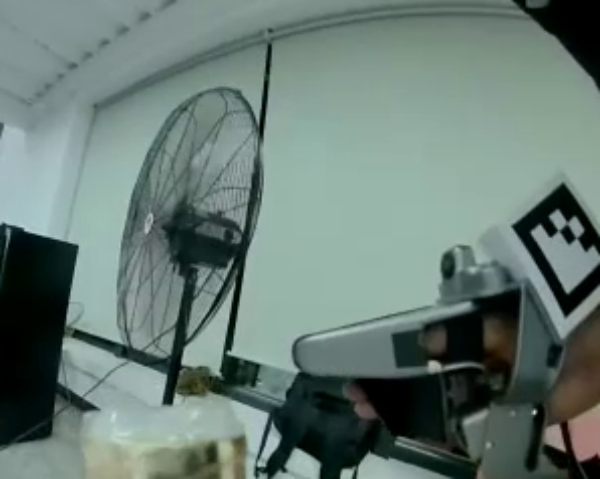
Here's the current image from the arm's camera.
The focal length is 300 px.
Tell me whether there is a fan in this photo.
Yes, there is a fan in the photo.
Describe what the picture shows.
The picture shows a tilted indoor view of a black pedestal fan before pale green-white blinds, with a black boxy object on the left, a black bag below, and a hand holding a grey device with a square marker on the right.
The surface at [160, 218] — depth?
2.7 feet.
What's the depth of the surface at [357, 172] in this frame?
5.2 feet.
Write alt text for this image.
A black pedestal fan stands in front of pale blinds, with a hand-held metallic device bearing a black-and-white marker on the right.
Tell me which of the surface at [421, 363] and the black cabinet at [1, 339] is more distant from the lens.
The black cabinet at [1, 339].
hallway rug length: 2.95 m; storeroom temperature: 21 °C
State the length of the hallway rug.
The hallway rug is 2.95 m long.
